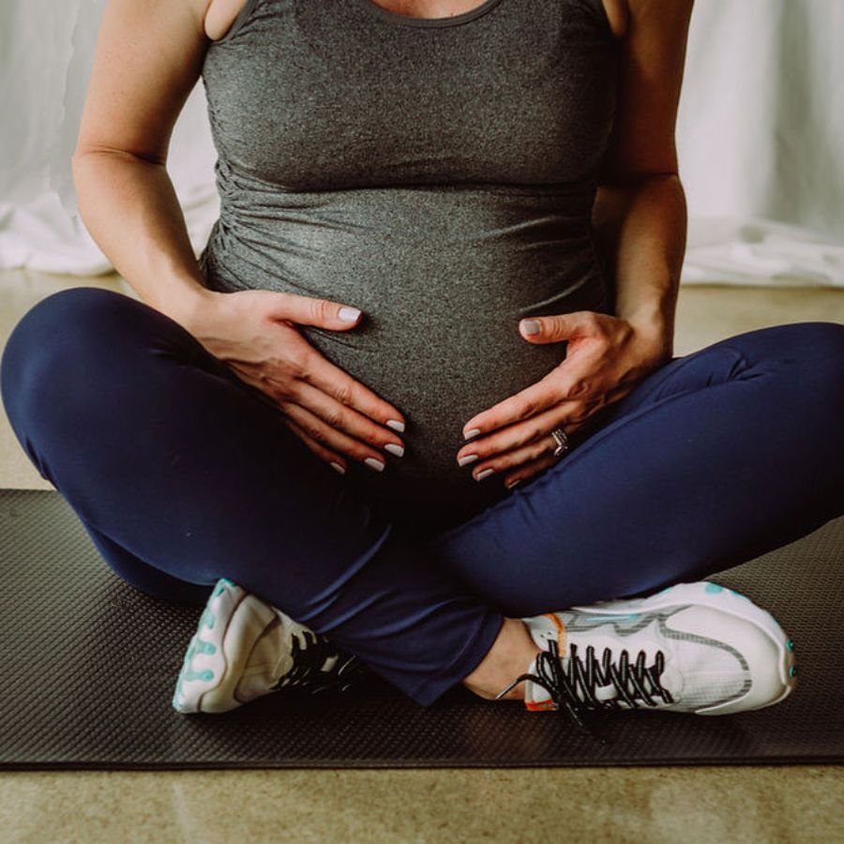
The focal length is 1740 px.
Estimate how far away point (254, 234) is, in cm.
146.1
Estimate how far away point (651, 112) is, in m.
1.552
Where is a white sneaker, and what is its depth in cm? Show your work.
Position in the image: (659, 654)
Edge pixels: (496, 696), (791, 648)
Apparent span = √((791 − 496)² + (696 − 648)²) = 299 px
Actual span ≈ 24.0 cm
Depth = focal length × actual span / apparent span = 1740 × 24.0 / 299 = 139.7 cm
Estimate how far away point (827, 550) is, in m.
1.711
